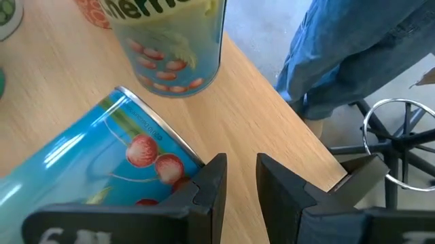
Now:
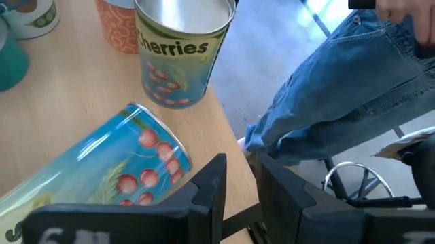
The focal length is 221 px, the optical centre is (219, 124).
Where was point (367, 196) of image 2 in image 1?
[413, 130]
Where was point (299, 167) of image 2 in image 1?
[331, 117]
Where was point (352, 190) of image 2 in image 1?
[395, 128]
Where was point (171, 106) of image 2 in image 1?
[182, 94]
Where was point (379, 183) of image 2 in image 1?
[425, 113]
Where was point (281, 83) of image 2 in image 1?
[290, 35]
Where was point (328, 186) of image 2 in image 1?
[368, 129]
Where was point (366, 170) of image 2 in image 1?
[408, 103]
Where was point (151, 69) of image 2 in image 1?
[137, 49]
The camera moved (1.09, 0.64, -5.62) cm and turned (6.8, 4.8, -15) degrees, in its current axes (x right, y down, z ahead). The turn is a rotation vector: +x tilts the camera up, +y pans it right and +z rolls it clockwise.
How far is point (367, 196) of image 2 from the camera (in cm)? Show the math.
Match in image 1: (413, 130)
Lens distortion: small
Corrected for the turn = (413, 130) rotated by (-6.8, -4.8, 15) degrees = (376, 201)
Disparity in x = 376 − 367 = 9 px, too small to triangulate
Estimated depth ≈ 120.6 cm
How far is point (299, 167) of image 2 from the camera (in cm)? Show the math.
Match in image 1: (331, 117)
Lens distortion: small
Corrected for the turn = (331, 117) rotated by (-6.8, -4.8, 15) degrees = (305, 169)
Disparity in x = 305 − 299 = 6 px, too small to triangulate
Estimated depth ≈ 126.2 cm
